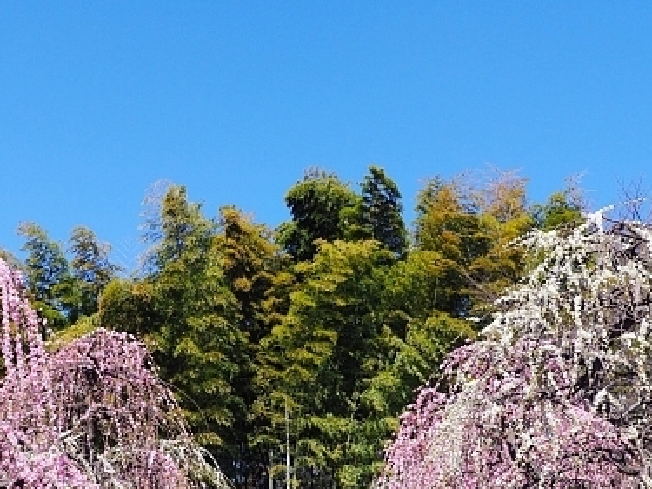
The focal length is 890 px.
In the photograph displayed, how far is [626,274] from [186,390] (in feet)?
52.6

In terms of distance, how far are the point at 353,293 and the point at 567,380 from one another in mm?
16735

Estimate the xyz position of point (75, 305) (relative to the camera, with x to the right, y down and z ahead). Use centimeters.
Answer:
(-616, 150, 2135)

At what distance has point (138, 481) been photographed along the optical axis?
27.7ft

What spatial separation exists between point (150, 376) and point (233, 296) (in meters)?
12.1

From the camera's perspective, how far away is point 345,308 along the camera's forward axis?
20994 millimetres

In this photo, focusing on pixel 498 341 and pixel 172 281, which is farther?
pixel 172 281

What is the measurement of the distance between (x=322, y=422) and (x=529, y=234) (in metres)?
16.1

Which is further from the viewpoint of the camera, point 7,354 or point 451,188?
point 451,188

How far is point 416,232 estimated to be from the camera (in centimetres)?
2525

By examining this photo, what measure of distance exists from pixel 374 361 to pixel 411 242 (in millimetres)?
6299

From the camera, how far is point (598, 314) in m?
4.13

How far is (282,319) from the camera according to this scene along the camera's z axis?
2142cm

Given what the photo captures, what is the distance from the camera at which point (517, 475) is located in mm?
3948

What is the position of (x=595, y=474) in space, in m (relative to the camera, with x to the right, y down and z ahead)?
(1.34, 1.15, 4.50)

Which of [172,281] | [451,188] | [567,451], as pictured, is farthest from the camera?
[451,188]

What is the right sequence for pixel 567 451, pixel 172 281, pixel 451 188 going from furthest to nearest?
pixel 451 188 > pixel 172 281 > pixel 567 451

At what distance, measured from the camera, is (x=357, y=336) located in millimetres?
21253

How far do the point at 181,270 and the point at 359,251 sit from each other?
165 inches

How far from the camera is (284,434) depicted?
70.1ft

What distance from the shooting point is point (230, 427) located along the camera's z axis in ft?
67.1

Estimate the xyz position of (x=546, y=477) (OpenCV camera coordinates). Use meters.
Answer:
(0.95, 1.01, 3.88)
